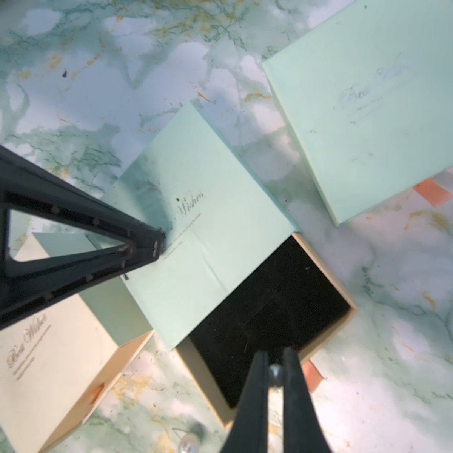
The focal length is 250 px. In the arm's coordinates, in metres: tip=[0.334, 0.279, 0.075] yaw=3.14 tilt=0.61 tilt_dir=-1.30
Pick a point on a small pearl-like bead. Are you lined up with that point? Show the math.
Small pearl-like bead: at (275, 370)
Going straight down, the gripper lands at: (279, 336)
Offset right in the picture ~ 0.005 m
Offset up in the picture ~ 0.002 m
Picture right, in the arm's axes = (cos(yaw), sin(yaw)) = (cos(3.14), sin(3.14)) = (-1.000, 0.002)
Picture up, in the arm's axes = (-sin(yaw), cos(yaw)) = (-0.002, -1.000)
Move = offset right * picture right + offset up * picture up = 0.005 * (-1.000, 0.002) + 0.002 * (-0.002, -1.000) = (-0.005, -0.002) m
Goal = tip + move = (0.334, 0.279) + (-0.005, -0.002) = (0.329, 0.277) m
Length of the move = sqrt((-0.005)**2 + (-0.002)**2) = 0.005 m
Lined up (within 0.02 m)? 0.005 < 0.02, so yes
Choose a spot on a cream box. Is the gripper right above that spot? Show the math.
Cream box: at (46, 360)
Going straight down, the gripper lands at: (279, 336)
Offset right in the picture ~ -0.141 m
Offset up in the picture ~ -0.020 m
Picture right, in the arm's axes = (cos(yaw), sin(yaw)) = (cos(3.14), sin(3.14)) = (-1.000, 0.002)
Picture up, in the arm's axes = (-sin(yaw), cos(yaw)) = (-0.002, -1.000)
Move = offset right * picture right + offset up * picture up = -0.141 * (-1.000, 0.002) + (-0.020) * (-0.002, -1.000) = (0.141, 0.020) m
Goal = tip + move = (0.334, 0.279) + (0.141, 0.020) = (0.475, 0.299) m
Length of the move = sqrt(0.141**2 + 0.020**2) = 0.142 m
Lined up (within 0.02 m)? 0.142 >= 0.02, so no
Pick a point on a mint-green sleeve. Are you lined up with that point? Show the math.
Mint-green sleeve: at (203, 219)
Going straight down, the gripper lands at: (279, 336)
Offset right in the picture ~ -0.040 m
Offset up in the picture ~ 0.056 m
Picture right, in the arm's axes = (cos(yaw), sin(yaw)) = (cos(3.14), sin(3.14)) = (-1.000, 0.002)
Picture up, in the arm's axes = (-sin(yaw), cos(yaw)) = (-0.002, -1.000)
Move = offset right * picture right + offset up * picture up = -0.040 * (-1.000, 0.002) + 0.056 * (-0.002, -1.000) = (0.040, -0.056) m
Goal = tip + move = (0.334, 0.279) + (0.040, -0.056) = (0.374, 0.223) m
Length of the move = sqrt(0.040**2 + (-0.056)**2) = 0.069 m
Lined up (within 0.02 m)? 0.069 >= 0.02, so no
